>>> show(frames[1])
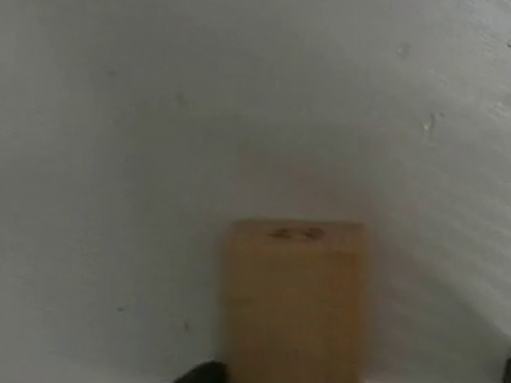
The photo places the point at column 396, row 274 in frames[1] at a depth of 139 mm.
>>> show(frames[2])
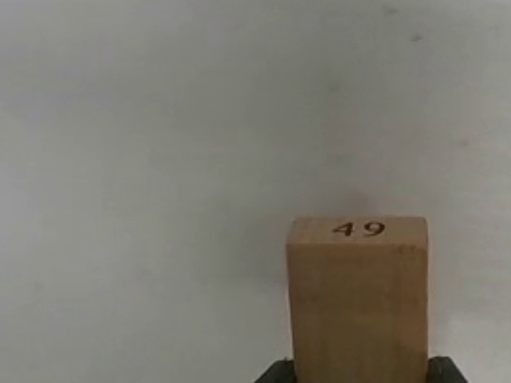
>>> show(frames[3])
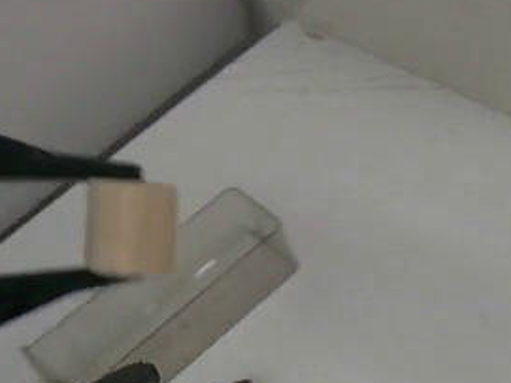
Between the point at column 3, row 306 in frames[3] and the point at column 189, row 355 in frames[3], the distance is 416 mm.
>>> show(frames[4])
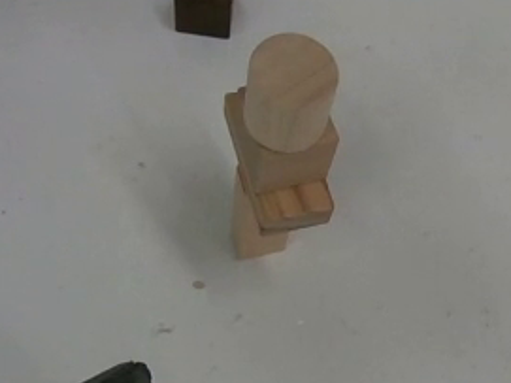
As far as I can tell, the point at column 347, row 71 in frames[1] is 130 mm from the camera.
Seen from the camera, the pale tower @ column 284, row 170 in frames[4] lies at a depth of 284 mm.
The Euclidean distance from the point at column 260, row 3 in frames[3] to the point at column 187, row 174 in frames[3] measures 291 mm.
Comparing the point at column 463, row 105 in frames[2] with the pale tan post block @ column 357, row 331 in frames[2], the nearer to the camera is the pale tan post block @ column 357, row 331 in frames[2].
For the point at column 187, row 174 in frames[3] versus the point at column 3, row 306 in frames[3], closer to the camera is the point at column 3, row 306 in frames[3].
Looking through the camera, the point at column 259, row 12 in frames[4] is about 448 mm away.
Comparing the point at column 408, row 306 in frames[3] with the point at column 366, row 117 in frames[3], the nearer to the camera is the point at column 408, row 306 in frames[3].
